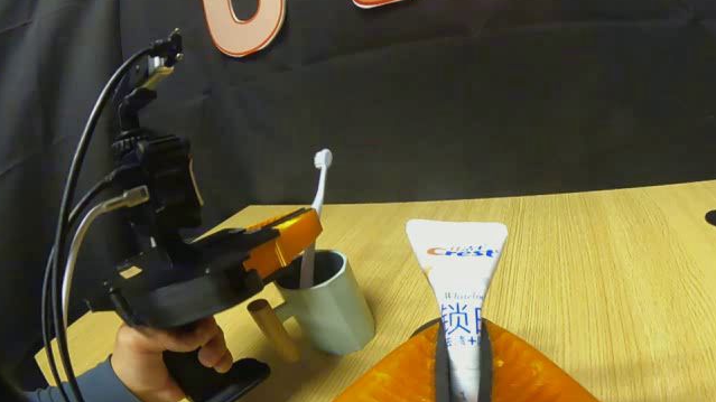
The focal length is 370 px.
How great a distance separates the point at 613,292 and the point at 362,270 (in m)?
0.316

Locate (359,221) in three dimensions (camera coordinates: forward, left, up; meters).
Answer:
(0.641, -0.001, -0.041)

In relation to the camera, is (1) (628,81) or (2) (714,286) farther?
(1) (628,81)

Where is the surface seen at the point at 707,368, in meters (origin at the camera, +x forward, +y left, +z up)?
(0.147, -0.254, -0.168)

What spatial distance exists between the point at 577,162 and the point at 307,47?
498 mm

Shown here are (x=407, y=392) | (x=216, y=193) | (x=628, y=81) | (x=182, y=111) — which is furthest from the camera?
(x=216, y=193)

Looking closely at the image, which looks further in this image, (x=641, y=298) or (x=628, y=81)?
(x=628, y=81)

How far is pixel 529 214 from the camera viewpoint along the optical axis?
1.585 ft

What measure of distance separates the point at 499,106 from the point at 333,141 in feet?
1.022

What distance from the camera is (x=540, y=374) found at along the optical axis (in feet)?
0.296

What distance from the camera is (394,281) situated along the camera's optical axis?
0.434 m

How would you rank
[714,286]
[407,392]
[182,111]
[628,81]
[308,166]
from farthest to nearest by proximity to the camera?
[182,111] > [308,166] > [628,81] > [714,286] > [407,392]

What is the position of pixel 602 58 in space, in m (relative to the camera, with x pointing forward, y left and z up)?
(0.350, -0.307, 0.212)

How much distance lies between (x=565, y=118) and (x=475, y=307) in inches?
16.73

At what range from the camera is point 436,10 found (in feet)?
1.401

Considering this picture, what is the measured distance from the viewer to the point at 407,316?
36.7cm

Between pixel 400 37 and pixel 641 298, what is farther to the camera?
pixel 400 37

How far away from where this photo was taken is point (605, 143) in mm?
419

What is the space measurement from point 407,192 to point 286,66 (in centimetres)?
34.7

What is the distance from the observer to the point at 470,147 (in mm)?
533

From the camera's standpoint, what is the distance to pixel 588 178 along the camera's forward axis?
1.524ft

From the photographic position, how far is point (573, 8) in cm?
32.9

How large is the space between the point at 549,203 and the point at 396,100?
0.307 meters
